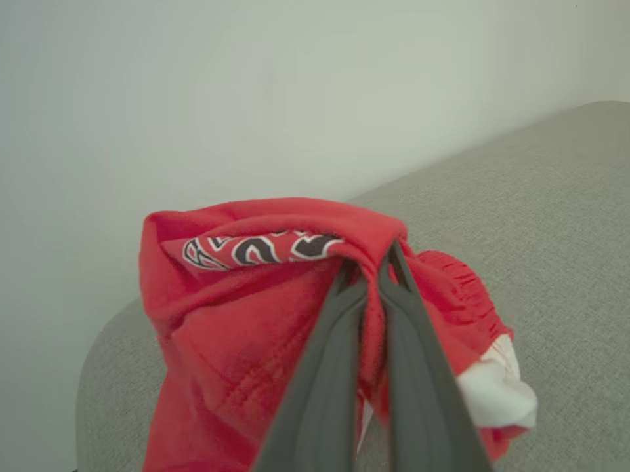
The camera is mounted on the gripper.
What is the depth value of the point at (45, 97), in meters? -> 0.260 m
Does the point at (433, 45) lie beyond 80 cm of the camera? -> no
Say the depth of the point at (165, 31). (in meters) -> 0.267 m
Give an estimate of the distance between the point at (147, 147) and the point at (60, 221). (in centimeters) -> 10.7 cm
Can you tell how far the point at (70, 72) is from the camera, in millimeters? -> 257 mm
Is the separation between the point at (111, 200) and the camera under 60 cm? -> yes
